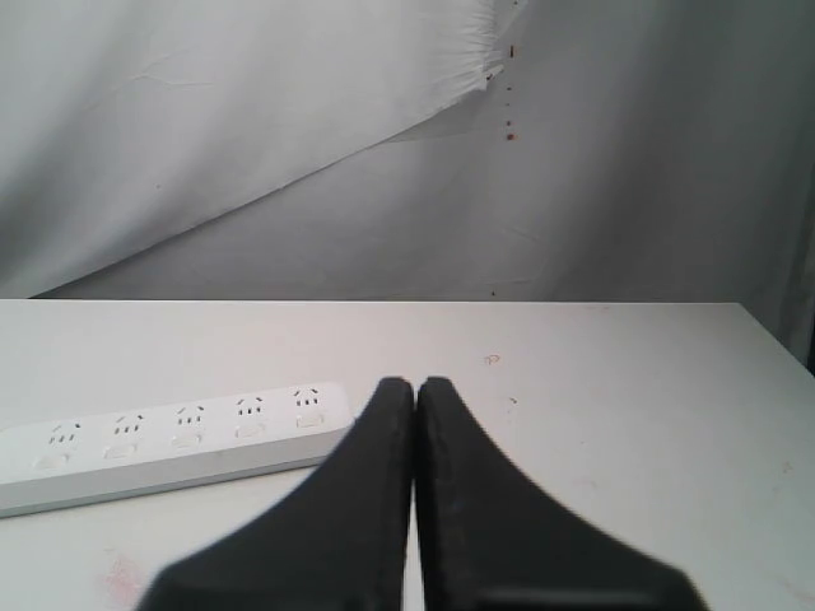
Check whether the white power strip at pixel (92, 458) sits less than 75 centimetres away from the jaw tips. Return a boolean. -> true
